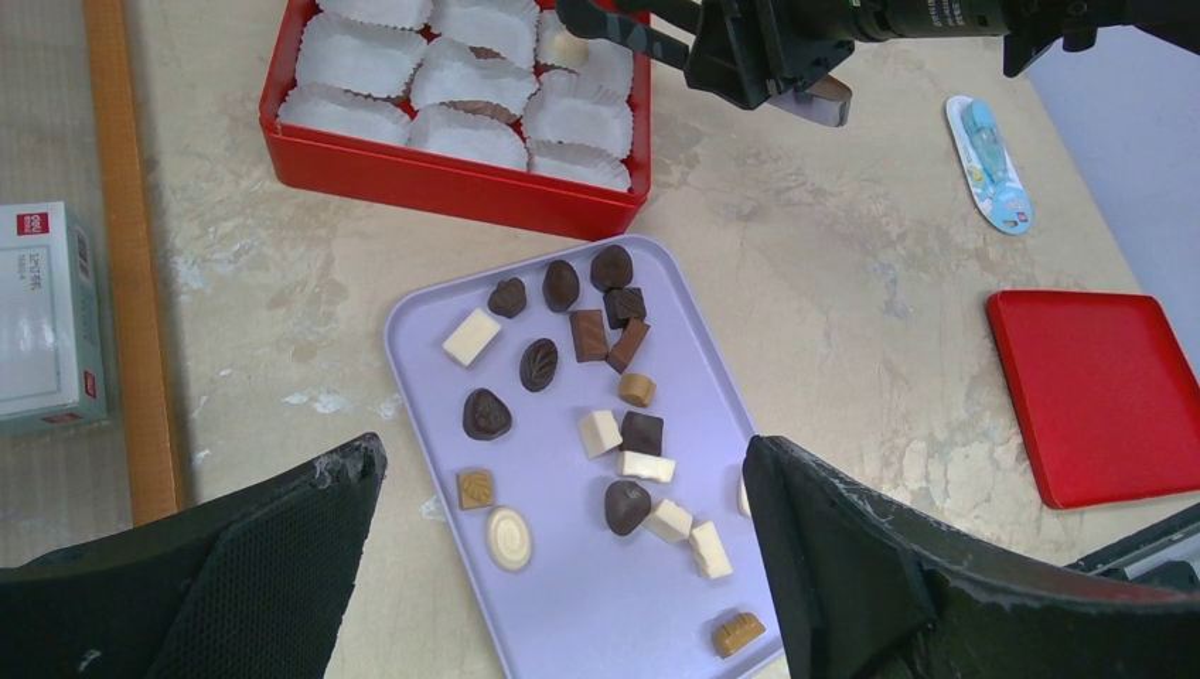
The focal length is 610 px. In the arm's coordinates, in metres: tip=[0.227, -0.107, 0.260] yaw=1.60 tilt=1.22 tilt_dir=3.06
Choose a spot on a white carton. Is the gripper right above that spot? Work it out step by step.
White carton: at (51, 367)
Spot straight below the gripper: (476, 530)
Offset right in the picture ≈ -0.210 m
Offset up in the picture ≈ 0.065 m
Picture right, in the arm's axes = (cos(yaw), sin(yaw)) = (cos(1.60), sin(1.60)) = (-0.029, 1.000)
Picture up, in the arm's axes = (-sin(yaw), cos(yaw)) = (-1.000, -0.029)
Move = offset right × picture right + offset up × picture up = -0.210 × (-0.029, 1.000) + 0.065 × (-1.000, -0.029) = (-0.059, -0.212) m
Target = tip + move = (0.227, -0.107) + (-0.059, -0.212) = (0.168, -0.319) m
Distance to move = √((-0.059)² + (-0.212)²) = 0.220 m
Lined up (within 0.02 m)? 0.220 ≥ 0.02, so no
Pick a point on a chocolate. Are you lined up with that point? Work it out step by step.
Chocolate: at (627, 498)
Spot straight below the gripper: (476, 530)
Offset right in the picture ≈ 0.090 m
Offset up in the picture ≈ 0.020 m
Picture right, in the arm's axes = (cos(yaw), sin(yaw)) = (cos(1.60), sin(1.60)) = (-0.029, 1.000)
Picture up, in the arm's axes = (-sin(yaw), cos(yaw)) = (-1.000, -0.029)
Move = offset right × picture right + offset up × picture up = 0.090 × (-0.029, 1.000) + 0.020 × (-1.000, -0.029) = (-0.023, 0.089) m
Target = tip + move = (0.227, -0.107) + (-0.023, 0.089) = (0.204, -0.018) m
Distance to move = √((-0.023)² + 0.089²) = 0.092 m
Lined up (within 0.02 m)? 0.092 ≥ 0.02, so no
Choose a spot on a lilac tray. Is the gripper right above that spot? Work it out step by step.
Lilac tray: at (610, 611)
Spot straight below the gripper: (476, 530)
Offset right in the picture ≈ 0.087 m
Offset up in the picture ≈ -0.047 m
Picture right, in the arm's axes = (cos(yaw), sin(yaw)) = (cos(1.60), sin(1.60)) = (-0.029, 1.000)
Picture up, in the arm's axes = (-sin(yaw), cos(yaw)) = (-1.000, -0.029)
Move = offset right × picture right + offset up × picture up = 0.087 × (-0.029, 1.000) + (-0.047) × (-1.000, -0.029) = (0.044, 0.088) m
Target = tip + move = (0.227, -0.107) + (0.044, 0.088) = (0.271, -0.019) m
Distance to move = √(0.044² + 0.088²) = 0.098 m
Lined up (within 0.02 m)? 0.098 ≥ 0.02, so no
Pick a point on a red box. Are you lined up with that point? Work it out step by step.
Red box: at (331, 163)
Spot straight below the gripper: (476, 530)
Offset right in the picture ≈ -0.110 m
Offset up in the picture ≈ 0.215 m
Picture right, in the arm's axes = (cos(yaw), sin(yaw)) = (cos(1.60), sin(1.60)) = (-0.029, 1.000)
Picture up, in the arm's axes = (-sin(yaw), cos(yaw)) = (-1.000, -0.029)
Move = offset right × picture right + offset up × picture up = -0.110 × (-0.029, 1.000) + 0.215 × (-1.000, -0.029) = (-0.212, -0.116) m
Target = tip + move = (0.227, -0.107) + (-0.212, -0.116) = (0.015, -0.223) m
Distance to move = √((-0.212)² + (-0.116)²) = 0.242 m
Lined up (within 0.02 m)? 0.242 ≥ 0.02, so no
